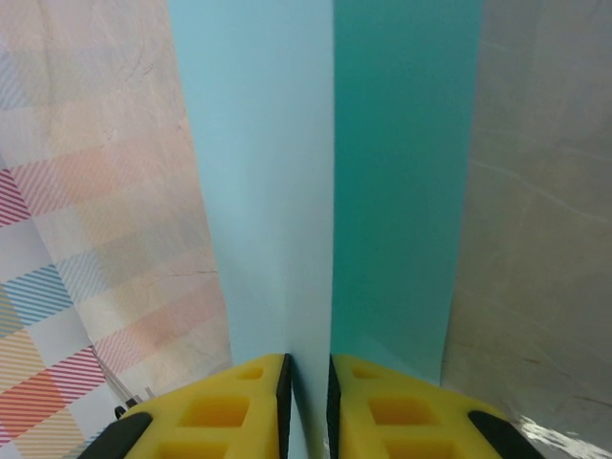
1. I'd like the distance from the camera to point <373, 203>. [inches] Number only.
3.3
2. the camera and point <524, 186> less than 1 inch apart?
No
3. Now find how far point <373, 203> is from point <378, 359>. [inches] Number only.
1.8
4. please estimate depth for point <378, 359>
[inches] Number only.
4.0
